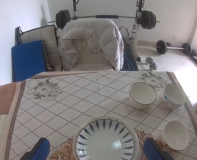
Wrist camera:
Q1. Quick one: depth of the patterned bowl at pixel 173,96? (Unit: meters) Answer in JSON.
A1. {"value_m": 0.470}

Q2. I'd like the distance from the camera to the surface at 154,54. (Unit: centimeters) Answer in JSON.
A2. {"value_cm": 220.6}

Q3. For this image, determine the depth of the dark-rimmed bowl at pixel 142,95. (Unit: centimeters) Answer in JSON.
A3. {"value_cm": 47.7}

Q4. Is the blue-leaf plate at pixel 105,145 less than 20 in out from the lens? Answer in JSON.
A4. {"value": true}

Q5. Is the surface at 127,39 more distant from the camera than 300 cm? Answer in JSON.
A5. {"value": false}

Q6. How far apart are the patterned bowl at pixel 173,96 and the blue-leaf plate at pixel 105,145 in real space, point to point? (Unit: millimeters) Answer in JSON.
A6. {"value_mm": 362}

